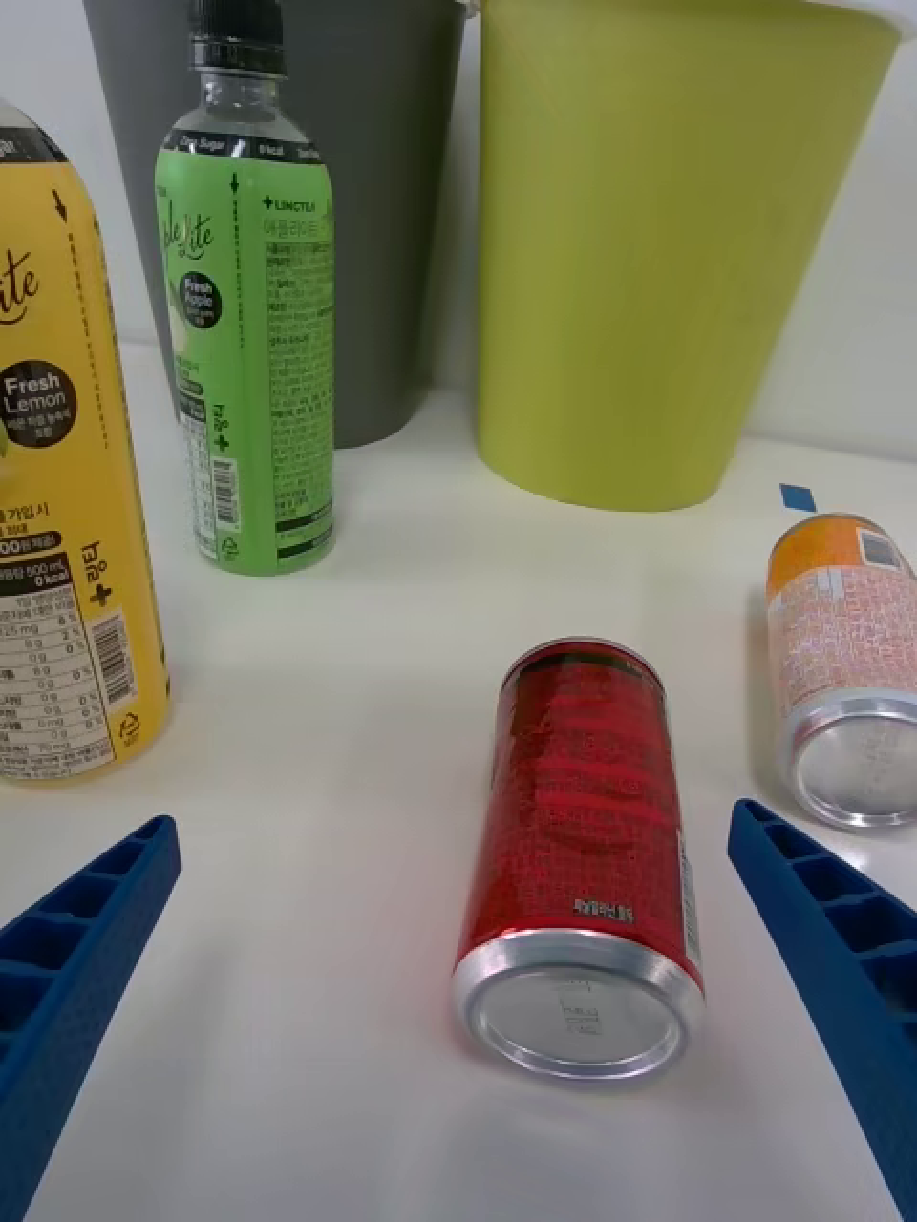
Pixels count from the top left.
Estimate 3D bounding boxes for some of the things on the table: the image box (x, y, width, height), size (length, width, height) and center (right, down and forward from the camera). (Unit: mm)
- red can: [453, 640, 250, 441]; [99, 48, 53]; [30, 59, 193] mm

